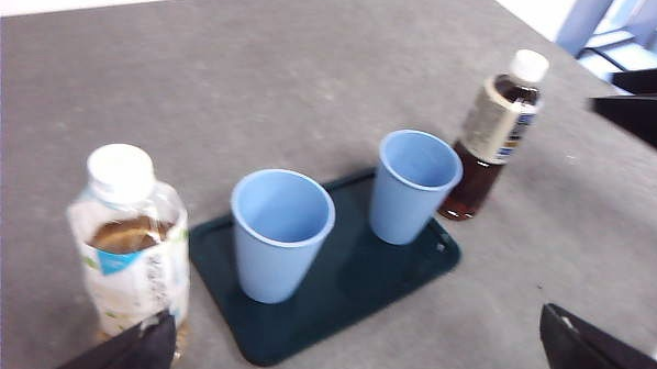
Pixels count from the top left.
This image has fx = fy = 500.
Q1. If a portrait-mode effect kept the foreground crisp and blurred the background, which of the pale bottle at <129, 241> or the dark bottle at <496, 131> would end up sharper?
A1. the pale bottle

Q2. If someone crossed the pale bottle at <129, 241> over to the gripper's opposite side, would it move left or right as seen by the camera?
A2. right

Q3. Which side of the frame, left or right, would you cut away to lose the pale bottle at <129, 241> while keeping the dark bottle at <496, 131>?
A3. left

Q4. If objects in the photo were listed from top to bottom, which of the dark bottle at <496, 131> or the pale bottle at <129, 241> would come earlier?
A4. the dark bottle

Q5. Suppose a fan blew on the dark bottle at <496, 131> from the side that faces the centre of the picture. Which way would it get pushed, left or right?
A5. right

Q6. Flicking between left and right images of a stereo camera here, which would appear to jump more: the dark bottle at <496, 131> or the pale bottle at <129, 241>?
A6. the pale bottle

